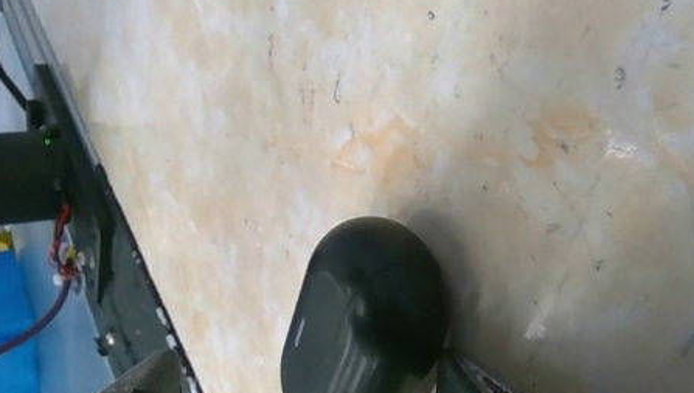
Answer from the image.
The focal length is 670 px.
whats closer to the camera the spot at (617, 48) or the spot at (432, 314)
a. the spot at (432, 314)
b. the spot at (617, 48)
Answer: b
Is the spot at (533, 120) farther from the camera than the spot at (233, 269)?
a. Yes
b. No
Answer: b
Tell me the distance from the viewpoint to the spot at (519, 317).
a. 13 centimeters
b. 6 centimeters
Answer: a
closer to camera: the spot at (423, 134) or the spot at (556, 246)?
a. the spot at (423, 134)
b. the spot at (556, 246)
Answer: b
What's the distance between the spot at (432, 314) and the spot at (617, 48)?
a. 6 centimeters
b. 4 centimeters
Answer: a
